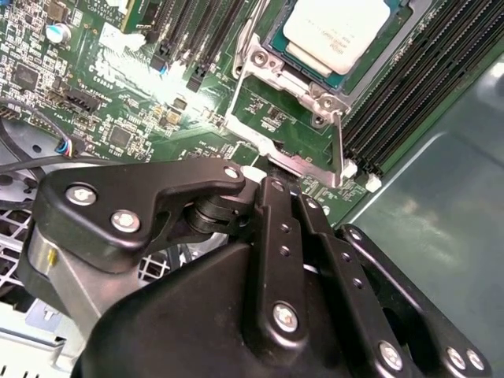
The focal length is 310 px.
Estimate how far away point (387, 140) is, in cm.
19.6
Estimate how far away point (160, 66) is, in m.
0.16
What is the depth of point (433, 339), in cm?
8.1
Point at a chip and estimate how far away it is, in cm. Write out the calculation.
Location: (25, 76)
Opposite edges: (15, 73), (36, 81)
Span in pixels = √((36 - 15)² + (81 - 73)²) = 22 px
Real span ≈ 1.2 cm
Depth = focal length × real span / span in pixels = 310 × 1.2 / 22 = 16.9 cm
